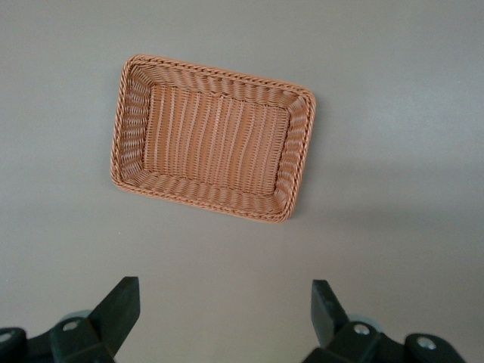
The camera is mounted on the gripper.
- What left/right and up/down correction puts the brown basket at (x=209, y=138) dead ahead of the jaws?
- Left: 5.9 centimetres, up: 11.7 centimetres.
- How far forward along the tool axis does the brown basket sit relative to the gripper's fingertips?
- Around 42.0 centimetres.
